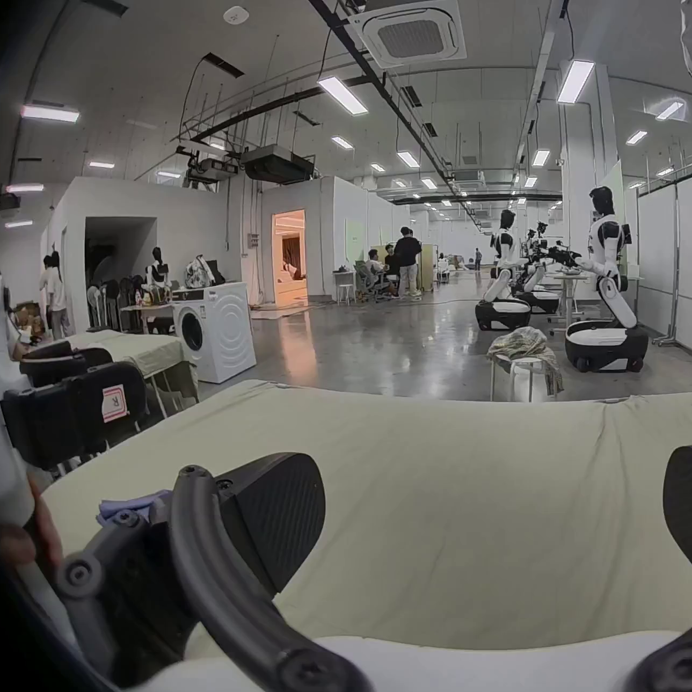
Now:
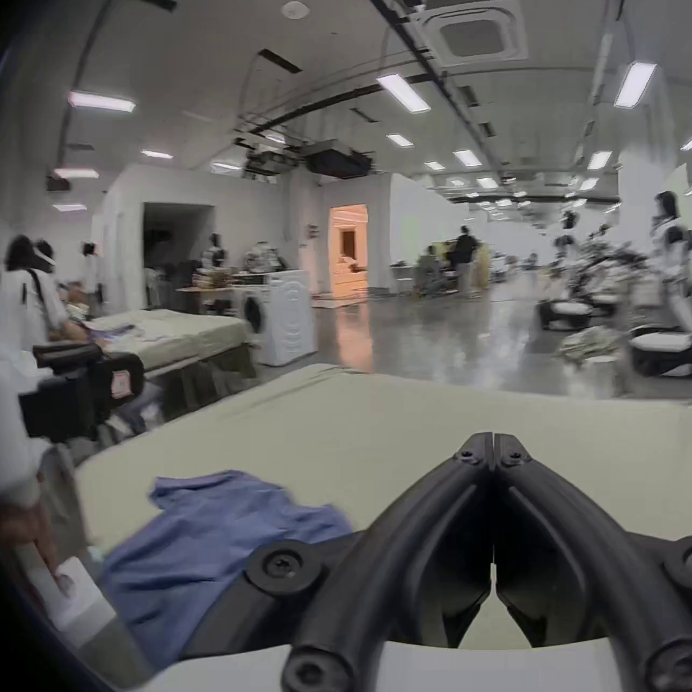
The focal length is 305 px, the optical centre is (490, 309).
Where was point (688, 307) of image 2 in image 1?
[623, 301]
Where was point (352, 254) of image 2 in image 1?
[295, 262]
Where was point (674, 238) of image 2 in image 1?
[607, 234]
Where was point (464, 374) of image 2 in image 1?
[409, 381]
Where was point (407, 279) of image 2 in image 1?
[349, 285]
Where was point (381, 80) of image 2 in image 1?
[322, 83]
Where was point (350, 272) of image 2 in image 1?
[293, 280]
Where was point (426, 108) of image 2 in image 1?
[366, 110]
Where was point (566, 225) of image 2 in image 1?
[503, 225]
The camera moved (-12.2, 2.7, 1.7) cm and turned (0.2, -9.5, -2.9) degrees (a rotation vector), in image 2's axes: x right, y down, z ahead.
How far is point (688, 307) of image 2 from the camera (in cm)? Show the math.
In image 1: (623, 301)
Lens distortion: too large to triangulate
Depth by eye ≈ 225.8 cm
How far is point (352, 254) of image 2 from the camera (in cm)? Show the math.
In image 1: (295, 262)
Lens distortion: too large to triangulate
Depth by eye ≈ 768.4 cm
